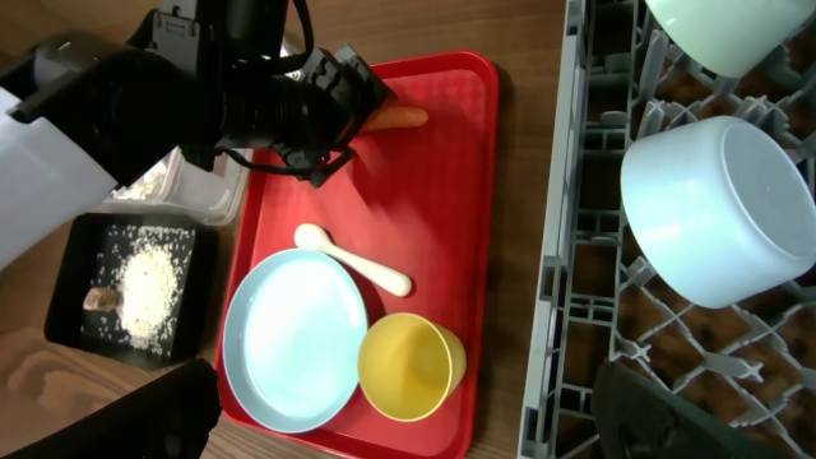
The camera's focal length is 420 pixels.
Q: is the plate at (296, 327) left of the jaws
a) No b) Yes
A: b
Q: how far the red tray at (400, 208) from gripper fingers
a) 33.9 cm b) 120.1 cm c) 51.7 cm d) 78.8 cm
A: a
Q: Quick one: depth of the plate at (296, 327)?
a) 44.8 cm b) 80.9 cm c) 146.0 cm
A: a
